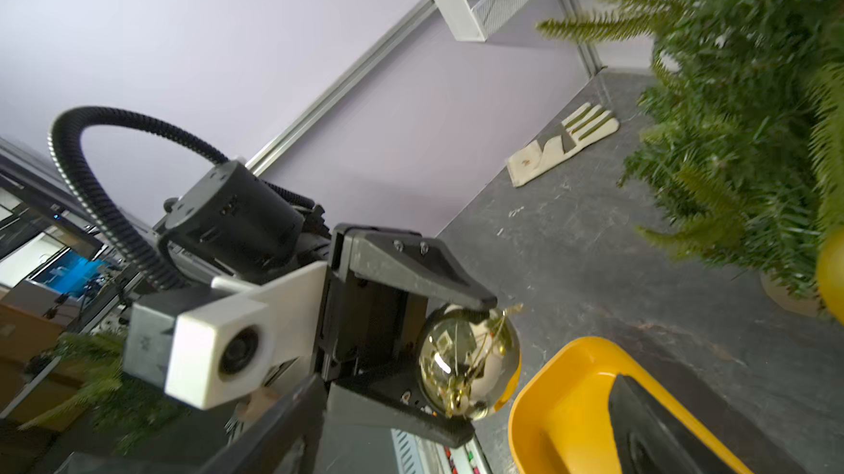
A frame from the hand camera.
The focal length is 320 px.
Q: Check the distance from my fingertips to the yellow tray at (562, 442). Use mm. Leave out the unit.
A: 380
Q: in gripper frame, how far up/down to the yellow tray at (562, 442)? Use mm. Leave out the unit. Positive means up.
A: -318
